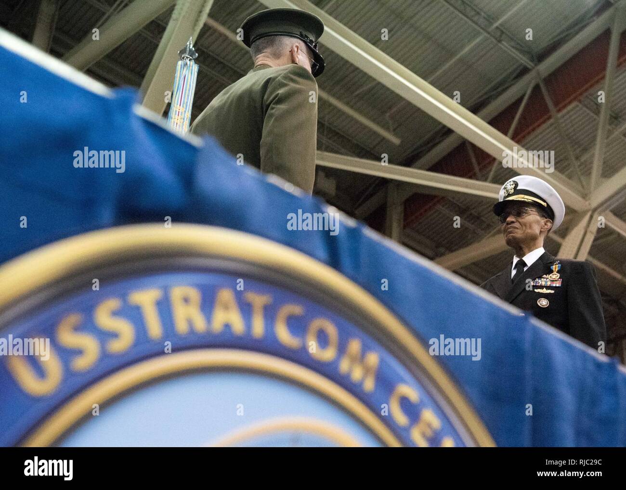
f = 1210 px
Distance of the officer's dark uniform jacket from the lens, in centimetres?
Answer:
392 cm
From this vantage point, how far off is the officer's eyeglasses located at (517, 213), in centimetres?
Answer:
431 cm
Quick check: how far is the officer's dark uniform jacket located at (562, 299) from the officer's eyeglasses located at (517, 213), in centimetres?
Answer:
49 cm
